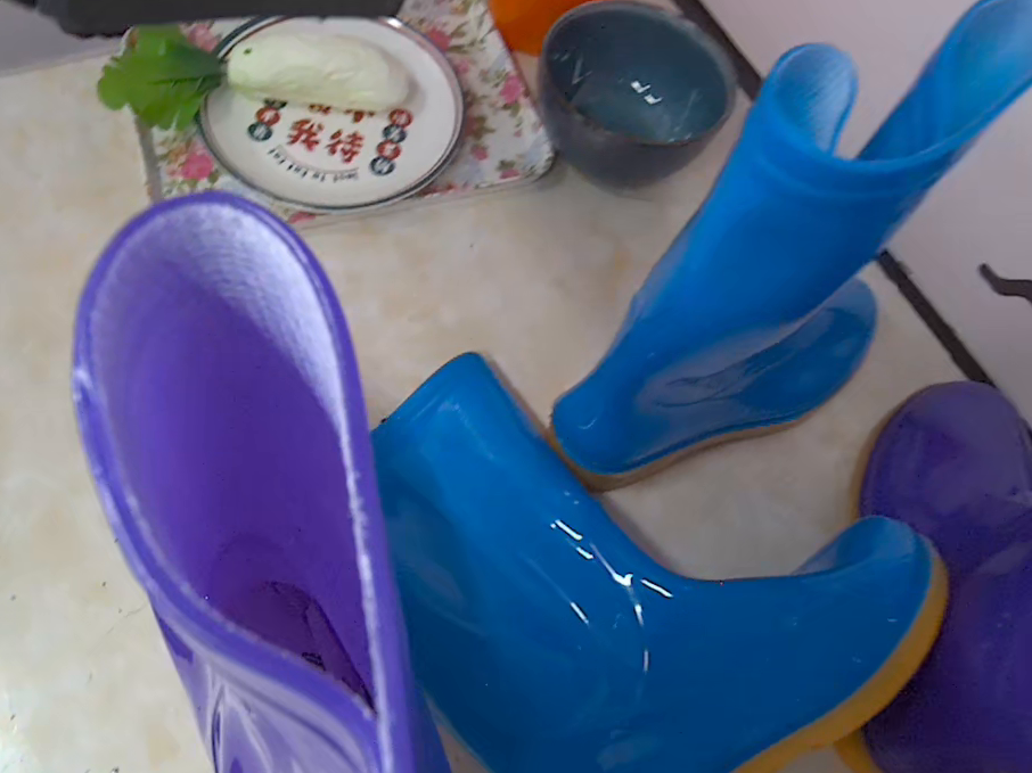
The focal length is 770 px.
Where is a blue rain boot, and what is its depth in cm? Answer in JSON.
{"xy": [633, 687], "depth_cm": 36.8}
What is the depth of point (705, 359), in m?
0.330
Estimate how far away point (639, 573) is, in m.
0.387
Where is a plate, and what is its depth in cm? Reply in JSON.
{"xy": [314, 155], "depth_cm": 56.1}
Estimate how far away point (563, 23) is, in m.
0.555
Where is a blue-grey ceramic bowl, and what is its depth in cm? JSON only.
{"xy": [633, 75], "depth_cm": 58.7}
